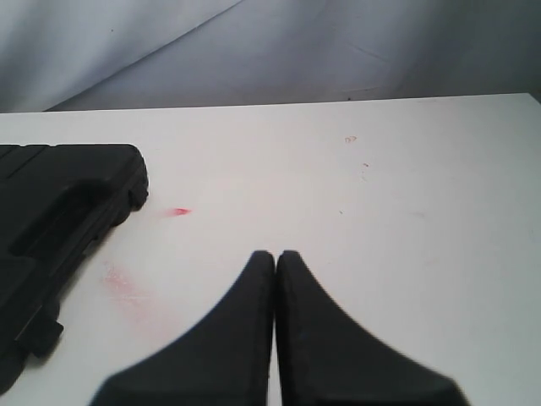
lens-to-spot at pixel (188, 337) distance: 7.3 centimeters
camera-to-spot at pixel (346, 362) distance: 6.1 centimeters
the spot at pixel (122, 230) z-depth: 44.2 centimeters
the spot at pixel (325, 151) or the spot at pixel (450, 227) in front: the spot at pixel (450, 227)
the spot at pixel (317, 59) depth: 93.3 centimeters
